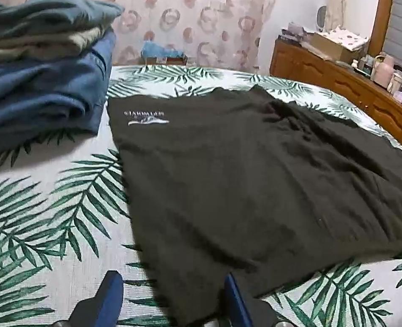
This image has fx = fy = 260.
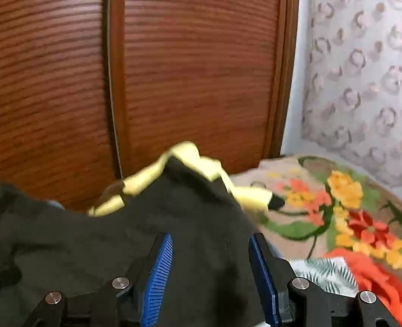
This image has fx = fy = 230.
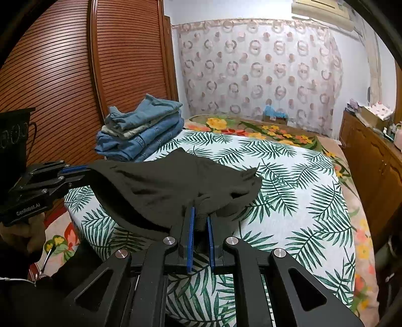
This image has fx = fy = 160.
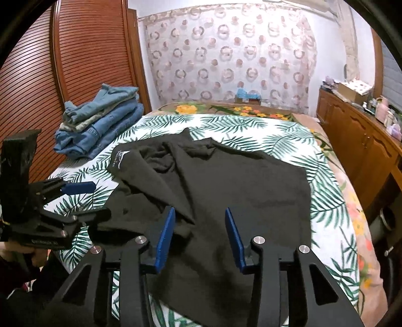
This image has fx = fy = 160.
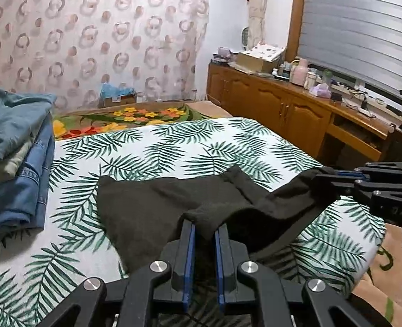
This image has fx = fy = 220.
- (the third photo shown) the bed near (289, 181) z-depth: 300 mm.
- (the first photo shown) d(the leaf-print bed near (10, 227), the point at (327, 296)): 202 mm.
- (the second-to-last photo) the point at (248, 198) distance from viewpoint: 201 mm.
